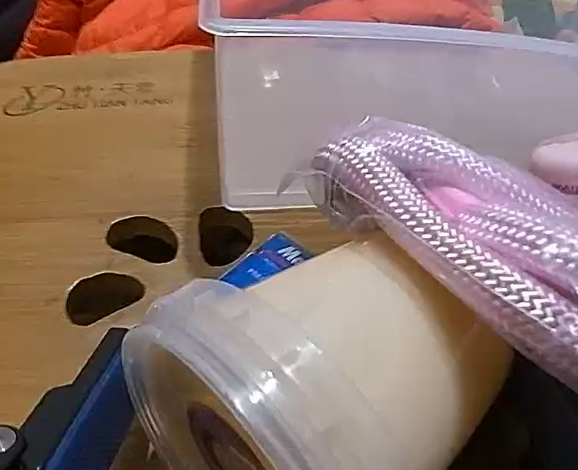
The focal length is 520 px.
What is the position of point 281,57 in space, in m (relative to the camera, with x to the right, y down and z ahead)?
(-0.002, -0.048, 0.133)

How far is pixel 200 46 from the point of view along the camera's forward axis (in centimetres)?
30.4

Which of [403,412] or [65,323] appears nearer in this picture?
[403,412]

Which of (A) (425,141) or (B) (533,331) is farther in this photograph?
(A) (425,141)

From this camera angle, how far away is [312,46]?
0.430ft

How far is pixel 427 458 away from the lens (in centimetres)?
7.8

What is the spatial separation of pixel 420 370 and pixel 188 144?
0.500 feet

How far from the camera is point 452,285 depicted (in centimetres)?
8.4

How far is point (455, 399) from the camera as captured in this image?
0.084 metres

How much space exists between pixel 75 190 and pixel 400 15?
215 mm

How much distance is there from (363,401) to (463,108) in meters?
0.116

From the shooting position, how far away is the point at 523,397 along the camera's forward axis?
0.097m

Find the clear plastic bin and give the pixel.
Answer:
[453, 92]

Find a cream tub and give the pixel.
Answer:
(321, 416)

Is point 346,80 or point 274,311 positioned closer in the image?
point 274,311

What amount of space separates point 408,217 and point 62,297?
0.378 feet

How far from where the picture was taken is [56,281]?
0.155 metres

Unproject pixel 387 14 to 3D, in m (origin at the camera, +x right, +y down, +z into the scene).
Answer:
(0.059, -0.133, 0.285)

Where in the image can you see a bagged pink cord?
(504,272)

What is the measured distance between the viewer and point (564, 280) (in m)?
0.076
